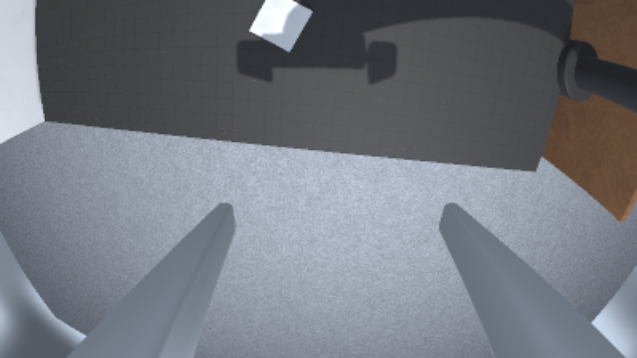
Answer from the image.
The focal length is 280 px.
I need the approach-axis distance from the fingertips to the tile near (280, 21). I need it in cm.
21.7 cm
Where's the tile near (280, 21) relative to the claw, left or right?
left
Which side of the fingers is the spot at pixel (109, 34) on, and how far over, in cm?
left by 30.8 cm
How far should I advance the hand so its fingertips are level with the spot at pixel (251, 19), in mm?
223 mm
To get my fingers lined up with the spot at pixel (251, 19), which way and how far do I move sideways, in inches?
left by 3.5 in
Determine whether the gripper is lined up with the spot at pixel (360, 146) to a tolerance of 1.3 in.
no
